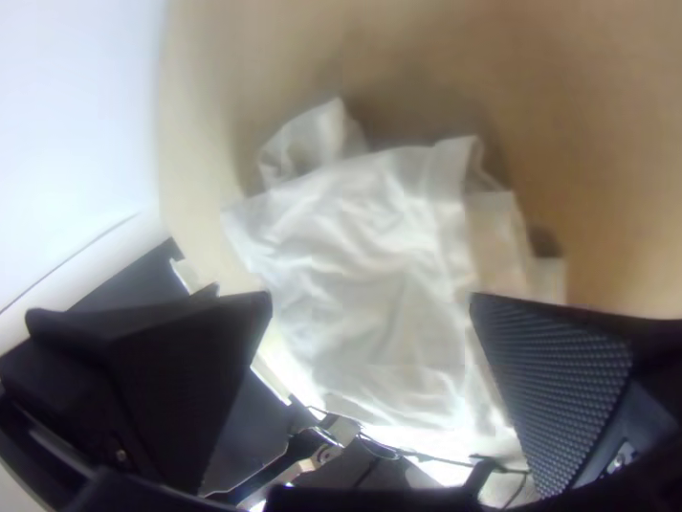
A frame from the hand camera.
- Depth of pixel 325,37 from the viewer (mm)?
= 171
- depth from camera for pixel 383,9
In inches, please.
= 5.4
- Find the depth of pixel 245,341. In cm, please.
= 9.0
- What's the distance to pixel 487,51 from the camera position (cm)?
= 11.7
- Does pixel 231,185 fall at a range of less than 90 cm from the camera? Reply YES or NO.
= YES
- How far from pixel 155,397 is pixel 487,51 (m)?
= 0.172
